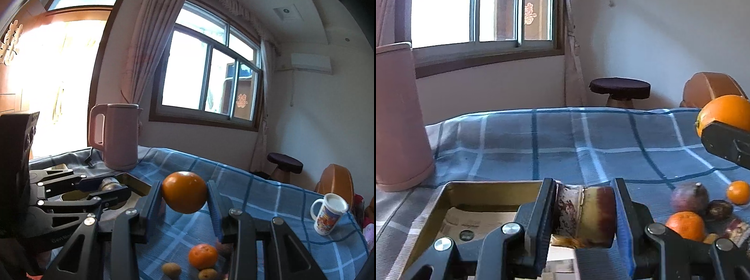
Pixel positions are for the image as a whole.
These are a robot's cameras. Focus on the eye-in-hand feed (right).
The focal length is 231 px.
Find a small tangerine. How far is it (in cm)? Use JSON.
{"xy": [738, 191], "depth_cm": 26.8}
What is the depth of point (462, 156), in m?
0.381
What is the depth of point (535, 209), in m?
0.089
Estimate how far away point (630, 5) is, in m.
2.337
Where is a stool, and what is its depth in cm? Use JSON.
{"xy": [620, 88], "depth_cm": 214.5}
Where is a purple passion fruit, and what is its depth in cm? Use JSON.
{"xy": [690, 197], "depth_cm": 24.4}
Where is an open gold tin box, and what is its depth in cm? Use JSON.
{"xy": [489, 191], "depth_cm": 25.9}
